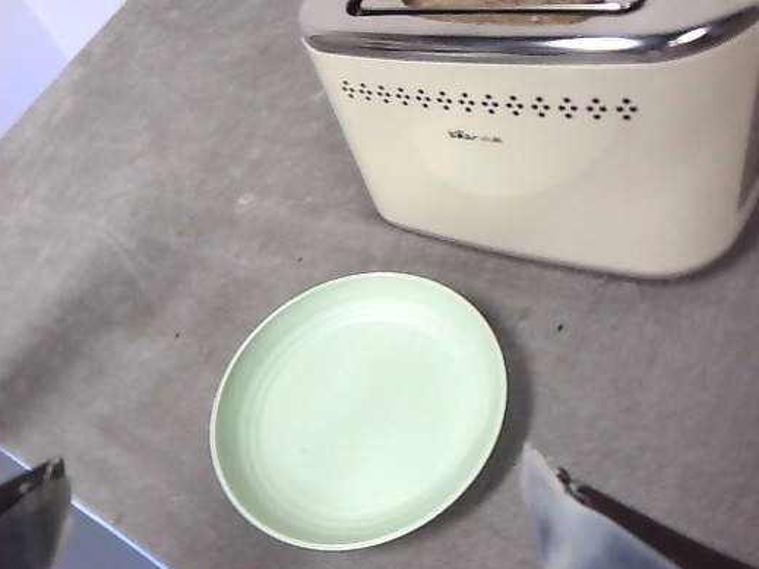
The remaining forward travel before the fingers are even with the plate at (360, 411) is 279 mm.
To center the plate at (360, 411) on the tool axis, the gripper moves 39 mm right and 126 mm down.
